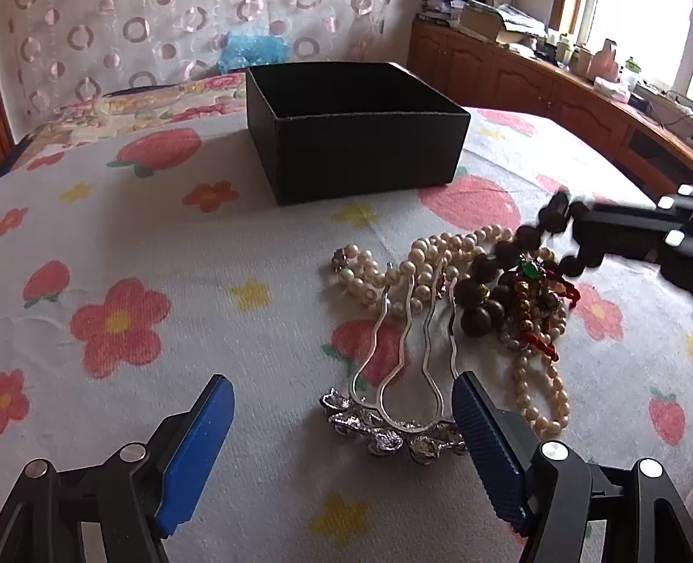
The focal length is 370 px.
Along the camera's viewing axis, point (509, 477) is 6.9 cm out.
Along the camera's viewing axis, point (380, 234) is 20.6 cm out.
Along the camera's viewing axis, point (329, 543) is 9.9 cm out.
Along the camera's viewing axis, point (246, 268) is 17.9 cm out.
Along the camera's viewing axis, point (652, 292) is 20.1 cm out.
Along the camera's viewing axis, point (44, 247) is 17.6 cm out.
